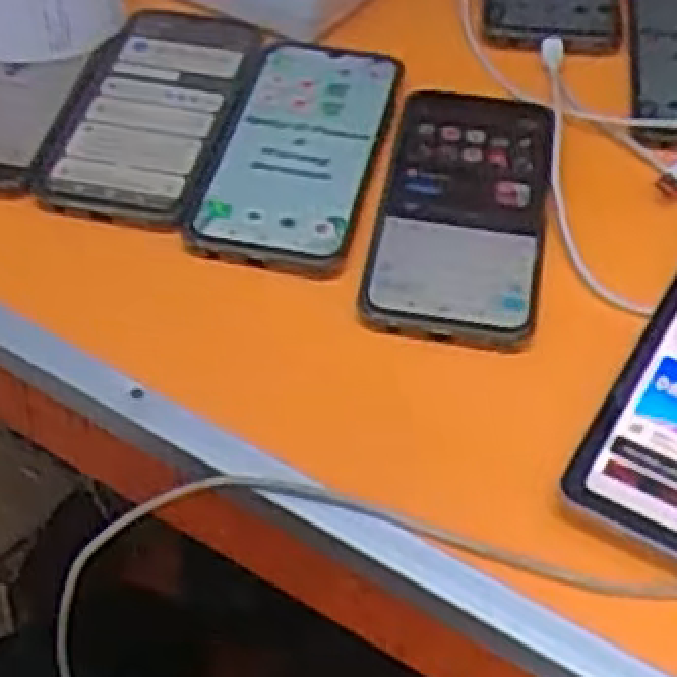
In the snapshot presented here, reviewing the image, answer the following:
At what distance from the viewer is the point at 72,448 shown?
544 millimetres

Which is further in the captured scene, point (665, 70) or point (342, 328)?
point (665, 70)

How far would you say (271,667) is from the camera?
0.878m

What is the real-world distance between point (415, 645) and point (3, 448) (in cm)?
70.5

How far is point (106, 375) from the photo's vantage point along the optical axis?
1.713 feet

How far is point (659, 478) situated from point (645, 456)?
0.035ft

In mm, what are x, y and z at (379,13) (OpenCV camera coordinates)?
(23, -183, 682)

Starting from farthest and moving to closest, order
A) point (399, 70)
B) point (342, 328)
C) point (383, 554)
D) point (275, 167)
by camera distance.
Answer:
1. point (399, 70)
2. point (275, 167)
3. point (342, 328)
4. point (383, 554)

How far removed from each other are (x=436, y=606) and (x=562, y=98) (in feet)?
1.042

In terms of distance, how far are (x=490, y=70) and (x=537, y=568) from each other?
31.4 cm

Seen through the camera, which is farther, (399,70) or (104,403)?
(399,70)

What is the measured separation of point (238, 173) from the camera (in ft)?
1.957

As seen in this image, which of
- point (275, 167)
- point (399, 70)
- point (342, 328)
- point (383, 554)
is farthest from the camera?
point (399, 70)

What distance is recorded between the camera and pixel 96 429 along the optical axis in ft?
1.715

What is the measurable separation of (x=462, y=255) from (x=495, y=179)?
58 mm

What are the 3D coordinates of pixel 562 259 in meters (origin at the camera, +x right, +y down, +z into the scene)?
(0.104, -0.037, 0.573)

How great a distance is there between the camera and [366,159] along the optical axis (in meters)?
0.619

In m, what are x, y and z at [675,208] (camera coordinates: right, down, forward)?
(0.168, -0.065, 0.613)

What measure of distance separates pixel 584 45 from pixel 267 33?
0.182m

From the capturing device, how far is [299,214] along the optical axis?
0.583 metres

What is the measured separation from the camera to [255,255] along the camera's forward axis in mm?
573

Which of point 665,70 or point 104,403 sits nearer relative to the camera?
point 104,403

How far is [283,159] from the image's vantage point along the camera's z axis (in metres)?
0.614
